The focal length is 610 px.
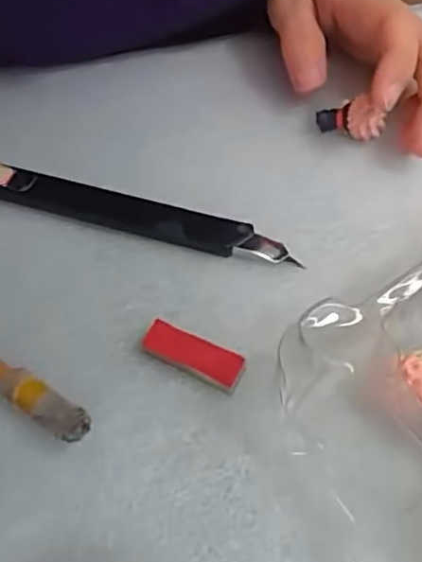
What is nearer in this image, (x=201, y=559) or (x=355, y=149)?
(x=201, y=559)

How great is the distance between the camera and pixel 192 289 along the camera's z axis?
222 mm

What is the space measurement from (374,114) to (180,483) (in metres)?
0.176

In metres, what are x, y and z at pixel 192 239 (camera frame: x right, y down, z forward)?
(-0.007, -0.016, 0.228)

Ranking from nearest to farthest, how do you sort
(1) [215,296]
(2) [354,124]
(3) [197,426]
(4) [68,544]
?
1. (4) [68,544]
2. (3) [197,426]
3. (1) [215,296]
4. (2) [354,124]

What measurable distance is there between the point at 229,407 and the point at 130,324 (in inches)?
1.78

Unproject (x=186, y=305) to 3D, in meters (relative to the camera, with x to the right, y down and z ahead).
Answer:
(-0.009, 0.008, 0.217)

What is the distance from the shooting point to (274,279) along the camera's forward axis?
0.742ft

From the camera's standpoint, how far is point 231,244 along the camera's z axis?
0.228m

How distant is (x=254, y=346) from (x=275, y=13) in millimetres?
176

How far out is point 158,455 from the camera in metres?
0.185

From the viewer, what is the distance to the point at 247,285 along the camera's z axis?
223 millimetres

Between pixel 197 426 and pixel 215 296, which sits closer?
pixel 197 426

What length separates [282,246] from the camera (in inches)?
9.13

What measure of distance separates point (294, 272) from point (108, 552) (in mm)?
113

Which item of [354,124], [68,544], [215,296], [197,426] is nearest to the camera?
[68,544]

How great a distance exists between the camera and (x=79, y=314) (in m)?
0.213

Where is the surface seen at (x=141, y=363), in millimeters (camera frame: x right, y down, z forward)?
(-23, 27, 203)

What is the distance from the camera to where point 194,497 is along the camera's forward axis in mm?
178

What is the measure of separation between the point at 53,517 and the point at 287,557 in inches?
2.50

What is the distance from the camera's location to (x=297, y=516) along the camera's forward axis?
0.573ft
